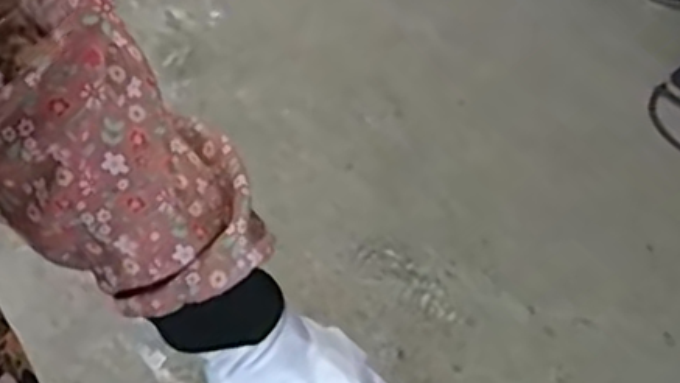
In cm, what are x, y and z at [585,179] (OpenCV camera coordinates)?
(43.9, -2.1, 171.2)

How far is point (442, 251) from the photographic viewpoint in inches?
61.16

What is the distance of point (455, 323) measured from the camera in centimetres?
146.3

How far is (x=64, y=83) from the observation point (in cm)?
35.2

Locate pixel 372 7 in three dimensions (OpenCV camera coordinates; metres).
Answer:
(0.064, -0.385, 1.919)

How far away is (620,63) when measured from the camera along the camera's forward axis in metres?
1.867

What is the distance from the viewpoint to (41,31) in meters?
0.297

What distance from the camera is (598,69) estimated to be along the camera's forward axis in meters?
1.863

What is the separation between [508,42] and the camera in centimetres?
189.3

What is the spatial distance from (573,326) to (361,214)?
385 mm

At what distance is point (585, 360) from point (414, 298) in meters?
0.272

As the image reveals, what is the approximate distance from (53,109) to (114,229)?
0.234ft

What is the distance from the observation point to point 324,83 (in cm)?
178.3

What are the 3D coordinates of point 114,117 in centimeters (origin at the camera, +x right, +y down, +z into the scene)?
(-9.6, -3.2, 38.0)

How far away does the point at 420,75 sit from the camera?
1.789 metres

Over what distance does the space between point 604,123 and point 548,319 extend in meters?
0.489

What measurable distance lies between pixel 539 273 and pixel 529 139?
304 millimetres
